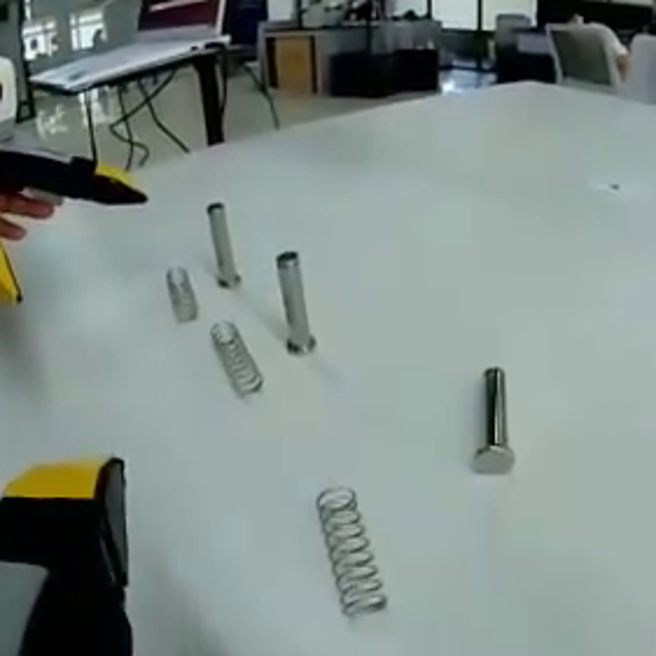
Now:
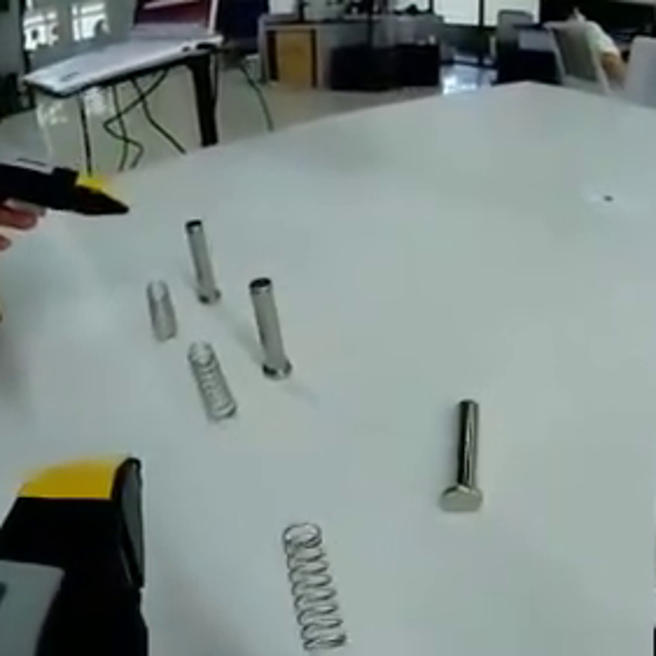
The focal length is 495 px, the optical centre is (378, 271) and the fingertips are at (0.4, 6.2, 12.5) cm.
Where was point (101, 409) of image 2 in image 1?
[122, 390]
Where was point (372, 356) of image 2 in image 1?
[394, 332]
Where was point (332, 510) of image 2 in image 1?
[365, 476]
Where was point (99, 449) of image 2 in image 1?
[109, 435]
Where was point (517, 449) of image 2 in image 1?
[541, 420]
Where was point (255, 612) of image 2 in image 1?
[286, 583]
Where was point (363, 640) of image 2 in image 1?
[399, 606]
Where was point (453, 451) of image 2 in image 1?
[483, 415]
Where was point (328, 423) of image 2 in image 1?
[354, 397]
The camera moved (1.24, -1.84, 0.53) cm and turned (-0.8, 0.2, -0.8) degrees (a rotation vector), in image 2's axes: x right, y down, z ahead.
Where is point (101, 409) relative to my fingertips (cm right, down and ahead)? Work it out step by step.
In image 1: (122, 390)
Lens distortion: too large to triangulate
Depth by eye ≈ 25.3 cm
Right of the camera ≈ -16.5 cm
Down from the camera ≈ 8.2 cm
Offset = (right, down, depth) − fingertips = (-16.5, 8.2, 25.3) − (0.4, 6.2, 12.5) = (-16.9, 2.0, 12.8) cm
Between the fingers? no
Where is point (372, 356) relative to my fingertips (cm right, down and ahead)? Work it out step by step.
In image 1: (394, 332)
Lens distortion: small
Without the rotation = (394, 332) rotated by (0.8, -0.2, 0.8) degrees = (391, 325)
Disparity in y = 325 − 356 = -31 px
Pixels from centre = 325 − 271 = 54 px
Depth = (focal length × move down − pixels from centre × move ahead) ÷ disparity = (495 × (-1.84) − 54 × 0.53) ÷ (-31) = (-910.8 − 28.62) ÷ (-31) = -939.42 ÷ (-31) = 30.3 cm
Right of the camera = (x − centre x) × depth ÷ focal length = (372 − 378) × 30.3 ÷ 495 = -0.4 cm
Down from the camera = (y − centre y) × depth ÷ focal length = (356 − 271) × 30.3 ÷ 495 = 5.2 cm
Offset = (right, down, depth) − fingertips = (-0.4, 5.2, 30.3) − (0.4, 6.2, 12.5) = (-0.8, -1.0, 17.8) cm
Between the fingers? no
